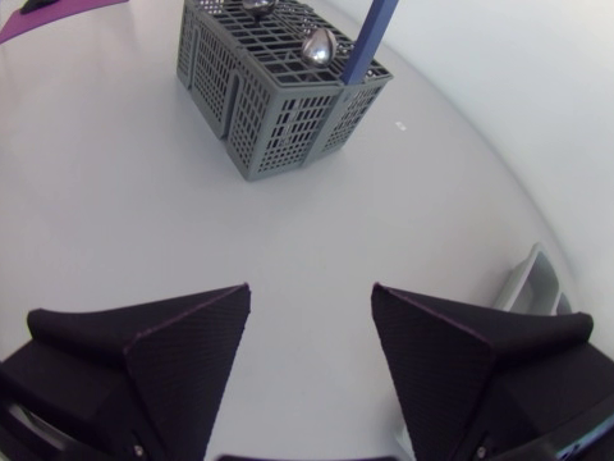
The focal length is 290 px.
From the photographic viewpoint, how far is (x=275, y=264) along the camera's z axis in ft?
0.834

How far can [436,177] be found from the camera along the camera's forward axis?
0.403 meters

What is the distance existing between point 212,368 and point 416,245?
0.287m

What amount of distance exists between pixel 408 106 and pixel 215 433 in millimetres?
554

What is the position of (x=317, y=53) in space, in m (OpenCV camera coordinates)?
(0.008, -0.143, 0.204)

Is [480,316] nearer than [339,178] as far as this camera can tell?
Yes

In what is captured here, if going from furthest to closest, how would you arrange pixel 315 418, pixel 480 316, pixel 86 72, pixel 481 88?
1. pixel 481 88
2. pixel 86 72
3. pixel 315 418
4. pixel 480 316

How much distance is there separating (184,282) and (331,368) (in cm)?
14.0

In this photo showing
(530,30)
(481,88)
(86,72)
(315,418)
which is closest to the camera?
(315,418)

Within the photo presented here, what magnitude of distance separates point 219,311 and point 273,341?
0.146 meters

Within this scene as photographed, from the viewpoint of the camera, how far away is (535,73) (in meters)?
0.402

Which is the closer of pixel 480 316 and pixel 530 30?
pixel 480 316

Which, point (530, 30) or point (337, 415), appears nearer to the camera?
point (337, 415)

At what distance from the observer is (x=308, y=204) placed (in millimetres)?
297

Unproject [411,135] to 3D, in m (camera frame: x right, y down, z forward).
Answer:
(0.169, -0.154, 0.434)

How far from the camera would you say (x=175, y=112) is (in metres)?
0.293

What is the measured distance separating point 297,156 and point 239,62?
0.390 feet

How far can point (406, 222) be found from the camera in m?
0.334

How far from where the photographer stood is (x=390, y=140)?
403mm

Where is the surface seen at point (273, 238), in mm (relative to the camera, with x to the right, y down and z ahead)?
(-31, 8, 265)

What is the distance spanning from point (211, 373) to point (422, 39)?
2.513ft

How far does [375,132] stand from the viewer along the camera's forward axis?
0.400m

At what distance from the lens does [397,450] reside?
0.202 m
